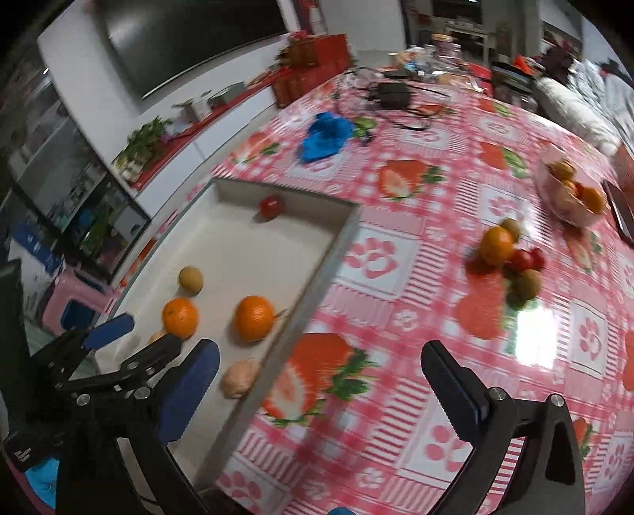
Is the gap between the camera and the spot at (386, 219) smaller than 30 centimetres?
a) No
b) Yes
b)
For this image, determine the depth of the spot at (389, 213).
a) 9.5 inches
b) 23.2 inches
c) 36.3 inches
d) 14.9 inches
a)
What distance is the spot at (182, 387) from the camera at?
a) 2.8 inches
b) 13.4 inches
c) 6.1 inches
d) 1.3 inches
a)
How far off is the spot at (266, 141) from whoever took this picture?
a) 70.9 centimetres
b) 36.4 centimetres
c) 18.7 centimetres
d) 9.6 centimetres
b)
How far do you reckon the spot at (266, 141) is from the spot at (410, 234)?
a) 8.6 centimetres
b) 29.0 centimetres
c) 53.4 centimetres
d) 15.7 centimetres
b)
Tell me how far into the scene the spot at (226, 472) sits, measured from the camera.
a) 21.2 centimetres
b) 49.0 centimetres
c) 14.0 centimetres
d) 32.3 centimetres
c)
